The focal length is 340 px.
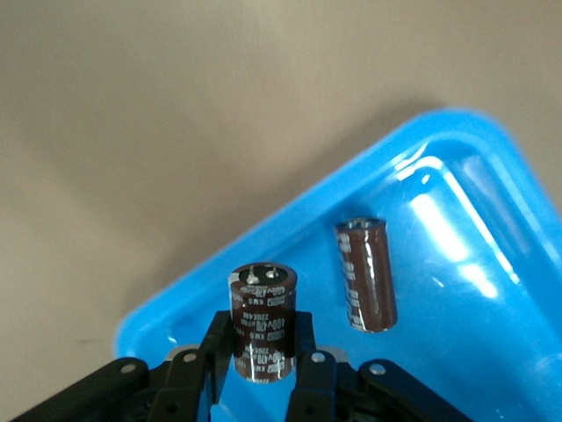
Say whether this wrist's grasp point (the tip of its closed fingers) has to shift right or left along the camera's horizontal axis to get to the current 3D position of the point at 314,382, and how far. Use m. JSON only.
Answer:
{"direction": "right", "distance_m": 0.019}

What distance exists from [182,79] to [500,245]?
0.213 m

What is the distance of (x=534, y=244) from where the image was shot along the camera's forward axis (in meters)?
0.176

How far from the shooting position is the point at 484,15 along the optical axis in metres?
0.178

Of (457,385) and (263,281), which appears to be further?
(457,385)

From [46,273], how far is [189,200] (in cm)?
12.5

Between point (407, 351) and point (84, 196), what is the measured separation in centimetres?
23.8

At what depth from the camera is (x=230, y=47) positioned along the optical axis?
0.646ft

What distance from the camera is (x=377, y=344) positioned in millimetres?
222

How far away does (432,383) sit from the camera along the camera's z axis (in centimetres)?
22.3

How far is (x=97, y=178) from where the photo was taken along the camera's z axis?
0.224 meters

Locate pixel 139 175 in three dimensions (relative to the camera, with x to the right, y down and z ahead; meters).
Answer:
(-0.094, -0.026, 0.220)

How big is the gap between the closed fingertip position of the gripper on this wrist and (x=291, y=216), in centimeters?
6.5

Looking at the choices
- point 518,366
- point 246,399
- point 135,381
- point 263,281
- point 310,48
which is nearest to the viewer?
point 135,381

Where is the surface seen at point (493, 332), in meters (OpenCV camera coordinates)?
(0.131, 0.074, 0.211)

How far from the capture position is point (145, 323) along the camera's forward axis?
0.205 metres

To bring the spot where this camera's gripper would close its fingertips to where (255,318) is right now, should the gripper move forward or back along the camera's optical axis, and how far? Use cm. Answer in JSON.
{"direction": "back", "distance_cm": 2.4}

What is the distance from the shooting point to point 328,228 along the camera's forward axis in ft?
0.687

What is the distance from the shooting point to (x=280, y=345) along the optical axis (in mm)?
146

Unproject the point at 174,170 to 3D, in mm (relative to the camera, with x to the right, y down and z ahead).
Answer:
(-70, -28, 217)

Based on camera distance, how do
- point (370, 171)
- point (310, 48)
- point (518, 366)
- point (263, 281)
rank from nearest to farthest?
point (263, 281), point (370, 171), point (310, 48), point (518, 366)

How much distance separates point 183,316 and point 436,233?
0.168m

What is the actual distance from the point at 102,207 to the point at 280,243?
0.130m

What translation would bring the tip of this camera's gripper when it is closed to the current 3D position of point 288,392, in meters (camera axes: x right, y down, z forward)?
(0.014, 0.063, 0.074)

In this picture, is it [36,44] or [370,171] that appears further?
[36,44]

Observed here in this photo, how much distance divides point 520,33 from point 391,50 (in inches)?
2.59
